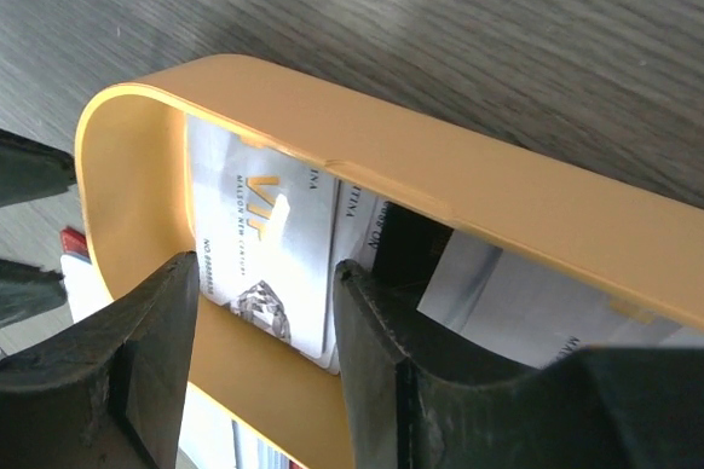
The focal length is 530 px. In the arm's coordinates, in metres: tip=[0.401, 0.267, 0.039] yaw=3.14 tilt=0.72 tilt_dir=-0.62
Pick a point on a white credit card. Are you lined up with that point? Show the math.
White credit card: pixel (264, 197)
Spot straight below the gripper: (285, 249)
Error right in the image ≈ -0.007 m
Error up in the image ≈ 0.016 m
Image right, in the arm's axes = (cos(yaw), sin(yaw)) = (cos(3.14), sin(3.14)) = (-1.000, 0.002)
Image up, in the arm's axes = (-sin(yaw), cos(yaw)) = (-0.002, -1.000)
Move = error right · image right + error up · image up = -0.007 · (-1.000, 0.002) + 0.016 · (-0.002, -1.000) = (0.007, -0.016) m
New position = tip + move = (0.401, 0.267) + (0.007, -0.016) = (0.408, 0.251) m
Length of the move = √(0.007² + (-0.016)²) = 0.017 m
Lined up (within 0.02 m)? 0.017 < 0.02, so yes
